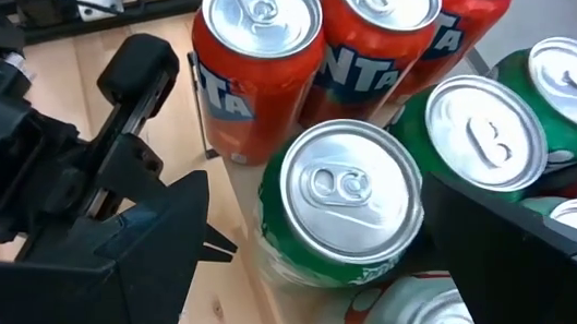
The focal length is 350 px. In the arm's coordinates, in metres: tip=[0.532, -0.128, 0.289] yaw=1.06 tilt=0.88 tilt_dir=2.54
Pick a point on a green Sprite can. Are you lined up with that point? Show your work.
Green Sprite can: pixel (343, 210)
Where the gripper would land if it went straight down: (315, 207)
Offset right in the image ~ 0.010 m
Offset up in the image ~ 0.000 m
Image right, in the arm's axes = (cos(yaw), sin(yaw)) = (cos(1.06), sin(1.06)) = (0.489, 0.872)
Image up, in the arm's axes = (-sin(yaw), cos(yaw)) = (-0.872, 0.489)
Move = offset right * image right + offset up * image up = 0.010 * (0.489, 0.872) + 0.000 * (-0.872, 0.489) = (0.005, 0.009) m
Target = tip + move = (0.532, -0.128) + (0.005, 0.009) = (0.537, -0.119) m
Length of the move = sqrt(0.005**2 + 0.009**2) = 0.010 m
Lined up (within 0.02 m)? 0.010 < 0.02, so yes
